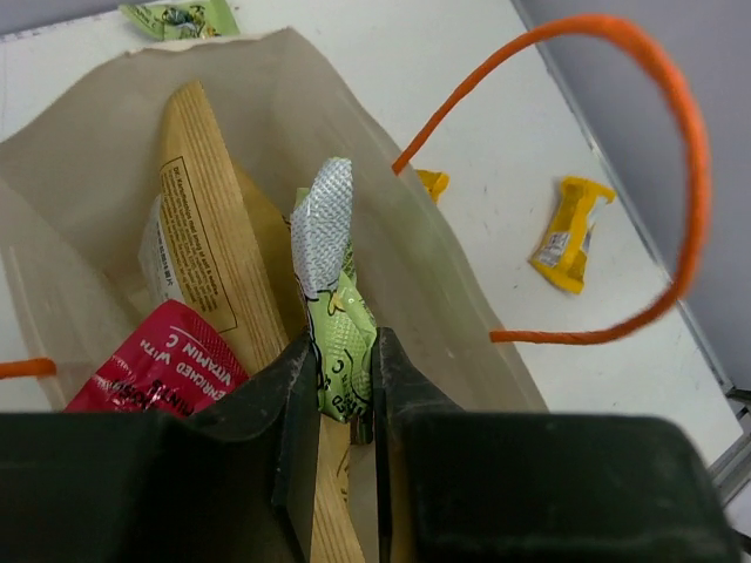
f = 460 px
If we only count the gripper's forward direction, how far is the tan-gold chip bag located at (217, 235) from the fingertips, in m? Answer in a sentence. In the pointing direction, the distance still to close between the jaws and the tan-gold chip bag located at (217, 235) is 0.043 m.
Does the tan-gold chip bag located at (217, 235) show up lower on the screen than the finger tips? No.
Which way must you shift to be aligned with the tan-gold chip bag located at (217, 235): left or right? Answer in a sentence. To center on the tan-gold chip bag located at (217, 235), the arm must translate left.
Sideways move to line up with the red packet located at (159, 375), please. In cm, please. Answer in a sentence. The left/right gap between the gripper fingers and the red packet located at (159, 375) measures 6.1 cm left.
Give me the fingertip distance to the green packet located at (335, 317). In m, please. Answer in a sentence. The green packet located at (335, 317) is located 0.025 m from the end effector's fingertips.
